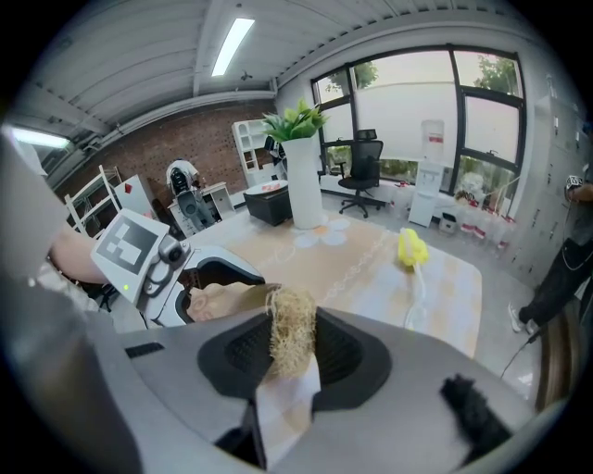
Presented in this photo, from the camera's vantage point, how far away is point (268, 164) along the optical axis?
314.6 centimetres

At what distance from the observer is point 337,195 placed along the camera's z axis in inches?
110.68

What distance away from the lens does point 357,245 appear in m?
0.304

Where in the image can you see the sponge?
[292, 332]

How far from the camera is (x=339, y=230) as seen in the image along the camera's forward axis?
1.193ft

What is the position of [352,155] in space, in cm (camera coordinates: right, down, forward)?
(85.7, -134.7, 196.7)

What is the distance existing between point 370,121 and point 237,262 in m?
2.930

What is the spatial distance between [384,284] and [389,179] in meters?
2.557

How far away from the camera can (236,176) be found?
303.0 cm

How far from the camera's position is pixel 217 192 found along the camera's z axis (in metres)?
2.552

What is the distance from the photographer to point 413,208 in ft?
5.040

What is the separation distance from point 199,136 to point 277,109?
204.7 centimetres

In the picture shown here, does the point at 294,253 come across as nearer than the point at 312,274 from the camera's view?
No

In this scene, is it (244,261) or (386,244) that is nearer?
(244,261)

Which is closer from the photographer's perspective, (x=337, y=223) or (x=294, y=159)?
(x=294, y=159)

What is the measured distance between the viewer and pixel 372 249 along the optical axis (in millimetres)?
285

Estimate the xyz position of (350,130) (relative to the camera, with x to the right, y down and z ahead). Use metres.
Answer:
(0.982, -2.075, 2.177)

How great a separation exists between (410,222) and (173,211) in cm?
397.7
